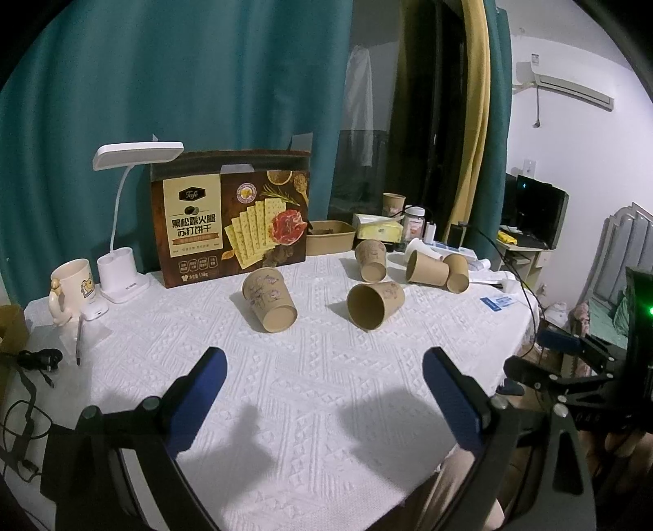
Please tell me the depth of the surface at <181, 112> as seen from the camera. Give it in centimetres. roughly 37.9 centimetres
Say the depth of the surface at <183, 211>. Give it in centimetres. roughly 39.6 centimetres
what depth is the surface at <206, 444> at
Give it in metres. roughly 0.191 metres
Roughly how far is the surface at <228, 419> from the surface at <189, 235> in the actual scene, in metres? roughly 0.341 metres
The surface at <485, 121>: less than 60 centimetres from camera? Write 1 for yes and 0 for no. 0
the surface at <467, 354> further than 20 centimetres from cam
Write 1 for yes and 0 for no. 1
